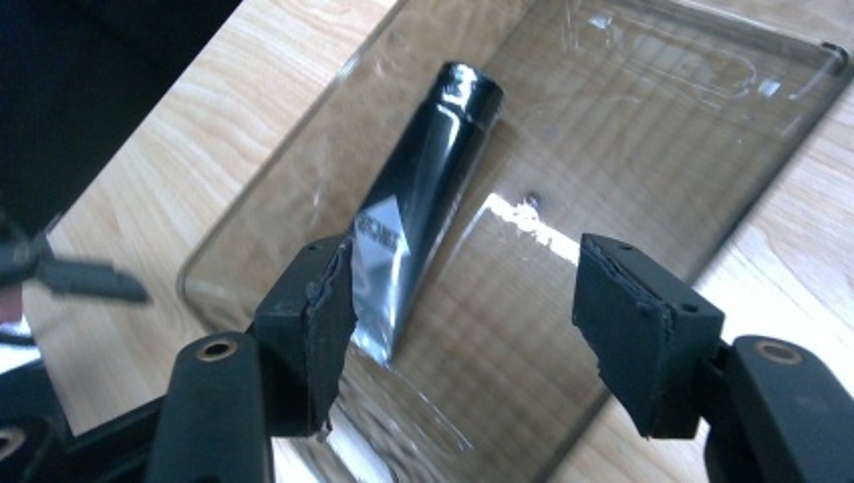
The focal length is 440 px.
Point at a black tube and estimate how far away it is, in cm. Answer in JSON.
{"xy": [401, 222], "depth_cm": 21.1}
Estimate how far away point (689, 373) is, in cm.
7.2
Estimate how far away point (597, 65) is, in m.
0.227
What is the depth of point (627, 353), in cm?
8.2
